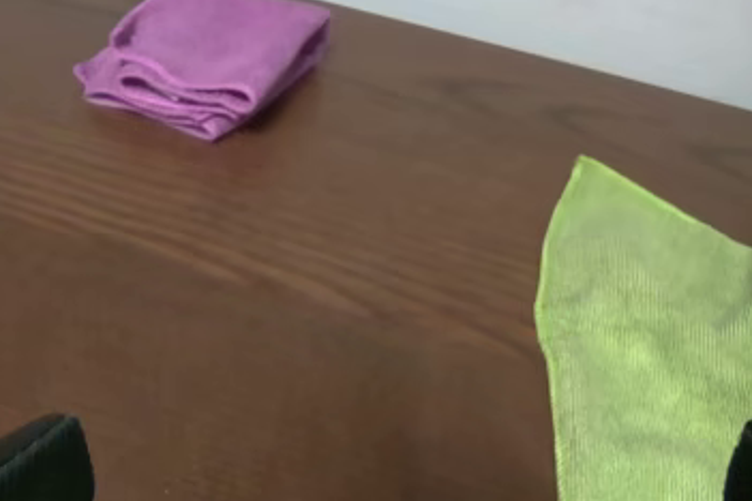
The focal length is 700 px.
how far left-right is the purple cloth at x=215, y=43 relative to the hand left by 12.0 cm
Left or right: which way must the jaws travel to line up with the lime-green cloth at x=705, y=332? right
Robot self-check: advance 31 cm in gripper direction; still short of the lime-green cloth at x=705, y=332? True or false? false
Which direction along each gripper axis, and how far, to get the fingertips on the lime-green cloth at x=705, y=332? right by 16.1 cm, down by 14.9 cm, forward by 23.2 cm
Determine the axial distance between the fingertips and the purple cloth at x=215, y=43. approx. 37.3 cm
